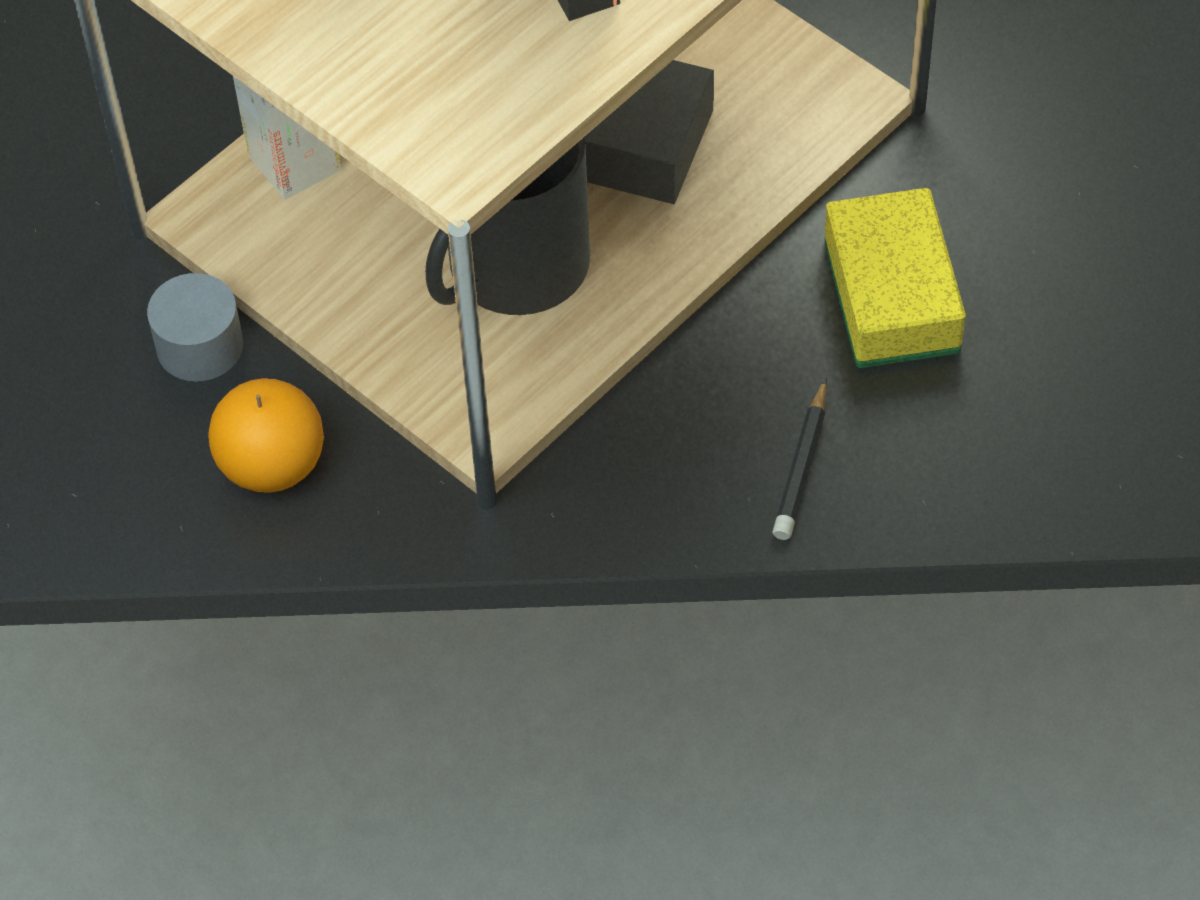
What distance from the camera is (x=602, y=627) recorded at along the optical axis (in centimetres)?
279.0

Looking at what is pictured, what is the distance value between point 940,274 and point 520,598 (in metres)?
0.316

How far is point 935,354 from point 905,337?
3.0 cm

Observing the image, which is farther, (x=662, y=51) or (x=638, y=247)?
(x=638, y=247)

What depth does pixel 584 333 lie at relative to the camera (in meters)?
1.857

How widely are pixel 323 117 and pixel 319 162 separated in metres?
0.280

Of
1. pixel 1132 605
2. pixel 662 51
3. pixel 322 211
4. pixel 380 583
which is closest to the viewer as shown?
pixel 662 51

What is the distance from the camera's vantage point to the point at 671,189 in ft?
6.220

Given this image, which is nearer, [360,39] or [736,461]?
[360,39]

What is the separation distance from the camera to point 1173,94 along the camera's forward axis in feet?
6.441

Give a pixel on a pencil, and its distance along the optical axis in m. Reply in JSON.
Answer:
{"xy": [801, 466], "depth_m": 1.805}

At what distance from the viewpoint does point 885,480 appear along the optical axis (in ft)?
5.938

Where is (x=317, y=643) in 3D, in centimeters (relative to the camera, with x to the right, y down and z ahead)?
(-25.4, 17.4, 278.9)

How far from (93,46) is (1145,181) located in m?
0.649

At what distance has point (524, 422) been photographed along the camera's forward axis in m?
1.823

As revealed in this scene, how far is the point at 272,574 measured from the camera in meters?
1.785

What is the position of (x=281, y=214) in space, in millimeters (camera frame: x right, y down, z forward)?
(-196, -145, 1912)

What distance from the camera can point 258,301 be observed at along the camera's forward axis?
1876 millimetres
